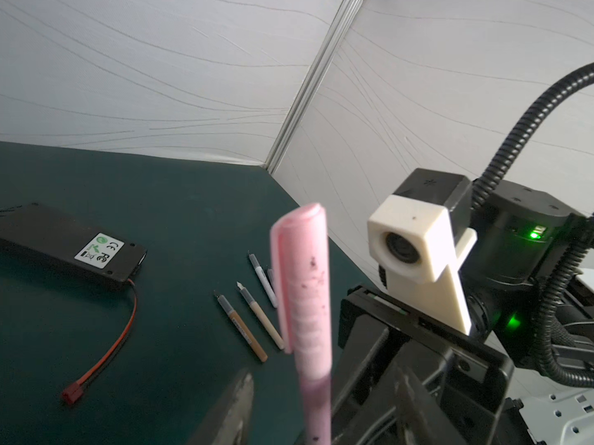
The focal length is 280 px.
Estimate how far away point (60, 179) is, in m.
0.422
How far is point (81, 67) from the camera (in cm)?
43.6
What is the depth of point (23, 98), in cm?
41.4
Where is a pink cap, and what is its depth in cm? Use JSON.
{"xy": [301, 280], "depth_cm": 7.8}
